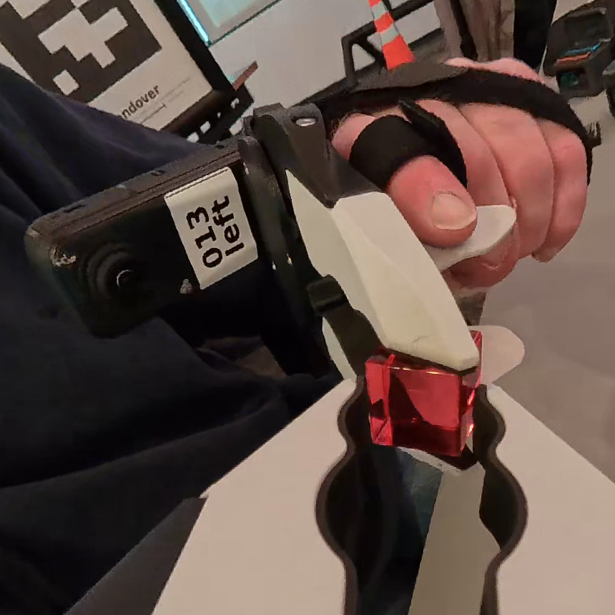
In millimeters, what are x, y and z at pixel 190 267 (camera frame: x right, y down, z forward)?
(-43, -12, 252)

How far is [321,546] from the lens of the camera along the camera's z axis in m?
0.080

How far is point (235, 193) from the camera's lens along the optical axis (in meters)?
0.254

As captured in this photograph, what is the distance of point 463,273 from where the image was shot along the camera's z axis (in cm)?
21.8

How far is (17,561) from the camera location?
0.953 feet

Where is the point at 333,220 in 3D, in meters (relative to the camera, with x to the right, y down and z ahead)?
(0.009, -0.020, 0.158)

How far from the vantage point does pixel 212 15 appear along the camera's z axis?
221.47 inches

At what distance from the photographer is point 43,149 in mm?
434

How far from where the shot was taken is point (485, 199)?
0.198 meters

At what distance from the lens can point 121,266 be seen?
23.5 centimetres

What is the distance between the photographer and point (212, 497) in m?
0.094
